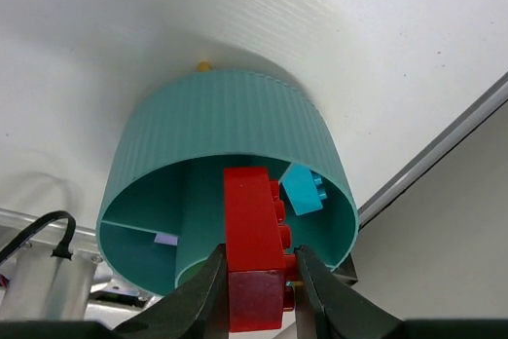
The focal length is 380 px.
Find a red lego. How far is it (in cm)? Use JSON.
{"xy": [255, 243], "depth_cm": 13.6}
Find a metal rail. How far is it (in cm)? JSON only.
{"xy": [477, 116], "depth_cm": 31.8}
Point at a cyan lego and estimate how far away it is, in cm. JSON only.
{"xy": [299, 189], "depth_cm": 24.4}
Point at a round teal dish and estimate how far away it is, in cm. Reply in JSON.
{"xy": [234, 121], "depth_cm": 18.5}
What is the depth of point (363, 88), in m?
0.264
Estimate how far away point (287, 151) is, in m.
0.178
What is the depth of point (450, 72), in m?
0.262
